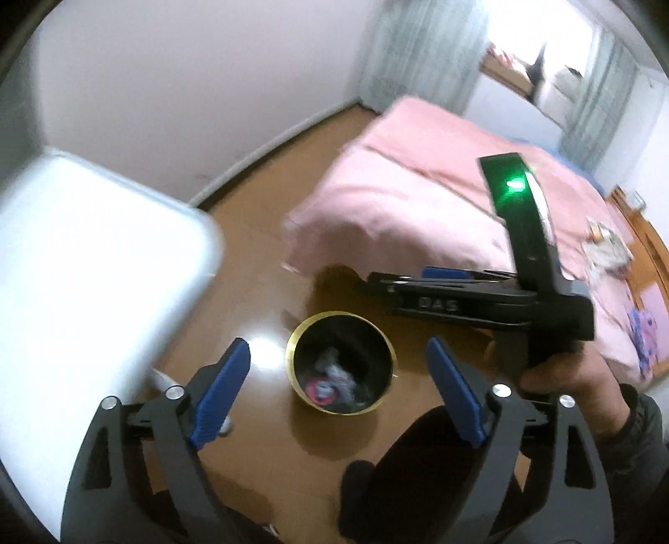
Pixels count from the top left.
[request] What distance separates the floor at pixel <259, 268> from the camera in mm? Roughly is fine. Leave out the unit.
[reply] 927
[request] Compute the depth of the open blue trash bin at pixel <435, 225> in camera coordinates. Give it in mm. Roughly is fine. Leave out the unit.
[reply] No open blue trash bin in view.
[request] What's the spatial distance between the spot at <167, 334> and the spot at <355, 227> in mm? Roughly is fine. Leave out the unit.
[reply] 475
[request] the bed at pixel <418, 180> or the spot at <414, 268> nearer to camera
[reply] spot at <414, 268>
